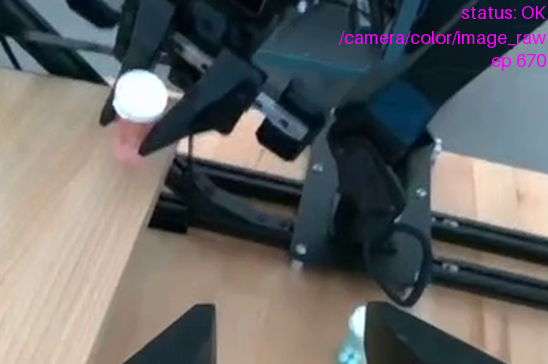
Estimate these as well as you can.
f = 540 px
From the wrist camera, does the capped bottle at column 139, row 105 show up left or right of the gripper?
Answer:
Looks like left.
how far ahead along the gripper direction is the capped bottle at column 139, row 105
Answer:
The capped bottle at column 139, row 105: 197 mm.
